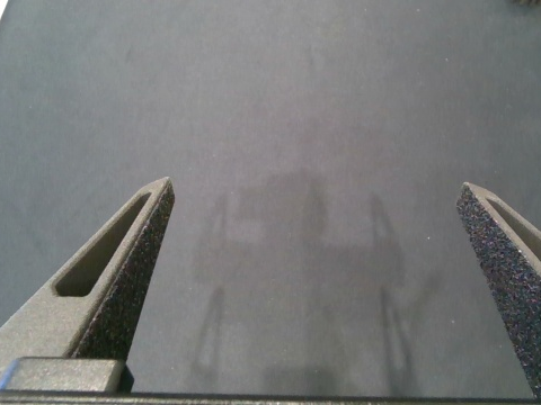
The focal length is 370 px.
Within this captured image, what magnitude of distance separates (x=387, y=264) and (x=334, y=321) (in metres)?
0.050

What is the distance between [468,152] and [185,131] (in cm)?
21.3

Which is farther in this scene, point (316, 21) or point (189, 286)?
point (316, 21)

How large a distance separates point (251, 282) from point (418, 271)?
107 mm

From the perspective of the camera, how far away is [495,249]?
10.0cm

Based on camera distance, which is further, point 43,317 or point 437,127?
point 437,127

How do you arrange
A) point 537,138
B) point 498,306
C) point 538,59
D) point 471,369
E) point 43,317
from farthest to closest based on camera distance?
point 538,59 → point 537,138 → point 471,369 → point 498,306 → point 43,317

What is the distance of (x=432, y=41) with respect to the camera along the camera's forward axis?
30.9 centimetres

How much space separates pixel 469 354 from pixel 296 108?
20.5 cm

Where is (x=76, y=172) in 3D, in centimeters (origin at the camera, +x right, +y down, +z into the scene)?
(-14.2, -2.2, 27.3)

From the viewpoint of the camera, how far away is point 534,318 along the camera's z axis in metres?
0.082

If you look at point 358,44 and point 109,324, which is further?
point 358,44

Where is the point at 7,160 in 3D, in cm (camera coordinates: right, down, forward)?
(-19.7, -3.2, 28.0)

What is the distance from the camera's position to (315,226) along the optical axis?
247 millimetres

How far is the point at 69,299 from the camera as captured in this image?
7.6 centimetres

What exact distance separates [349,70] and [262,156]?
0.109 metres

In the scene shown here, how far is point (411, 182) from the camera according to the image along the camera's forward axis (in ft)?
0.840

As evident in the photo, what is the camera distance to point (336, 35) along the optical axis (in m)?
0.316

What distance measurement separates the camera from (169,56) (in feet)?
1.029

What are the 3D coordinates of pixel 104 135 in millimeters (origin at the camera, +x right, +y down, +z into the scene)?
(-127, -52, 285)

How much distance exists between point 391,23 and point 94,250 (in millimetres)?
323

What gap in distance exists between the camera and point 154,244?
0.353 feet

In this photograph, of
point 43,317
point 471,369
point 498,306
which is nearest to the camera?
point 43,317
